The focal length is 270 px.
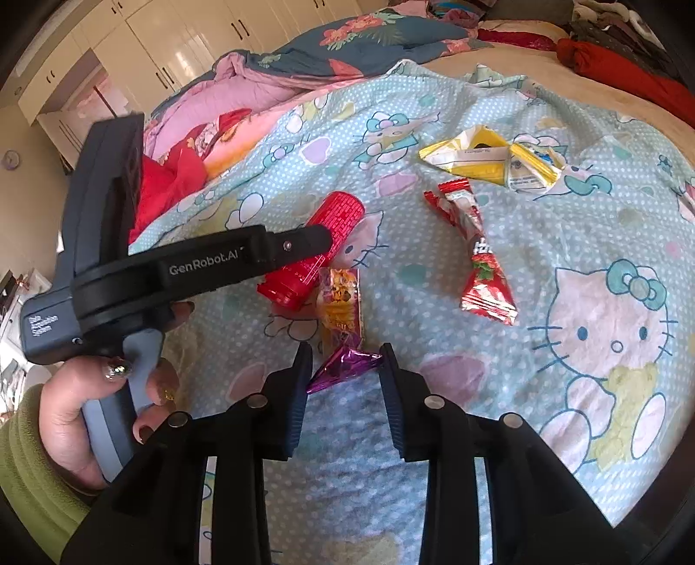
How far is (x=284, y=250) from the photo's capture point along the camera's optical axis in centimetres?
13.0

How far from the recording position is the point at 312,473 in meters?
0.10

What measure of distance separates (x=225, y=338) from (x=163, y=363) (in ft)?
0.25

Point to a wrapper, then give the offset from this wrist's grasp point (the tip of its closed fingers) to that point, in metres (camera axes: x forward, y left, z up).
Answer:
(341, 322), offset (0.012, 0.003, 0.017)

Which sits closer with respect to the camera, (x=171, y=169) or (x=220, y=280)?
(x=220, y=280)

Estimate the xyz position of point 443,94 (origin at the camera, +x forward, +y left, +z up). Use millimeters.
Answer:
(254, -123, 238)

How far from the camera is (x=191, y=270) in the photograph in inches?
3.17

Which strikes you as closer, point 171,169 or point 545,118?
point 545,118

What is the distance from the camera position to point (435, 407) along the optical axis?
74mm

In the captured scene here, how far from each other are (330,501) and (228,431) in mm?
70

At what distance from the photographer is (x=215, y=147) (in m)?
0.41

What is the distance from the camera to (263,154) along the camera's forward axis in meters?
0.32

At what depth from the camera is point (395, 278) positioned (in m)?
0.15

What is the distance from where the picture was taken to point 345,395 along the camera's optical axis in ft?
0.40

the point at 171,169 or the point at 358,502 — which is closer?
the point at 358,502

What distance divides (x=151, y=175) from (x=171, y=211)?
15.4cm

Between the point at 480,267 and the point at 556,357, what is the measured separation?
0.06m

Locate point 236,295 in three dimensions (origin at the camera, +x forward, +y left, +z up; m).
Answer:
(0.202, 0.088, -0.008)
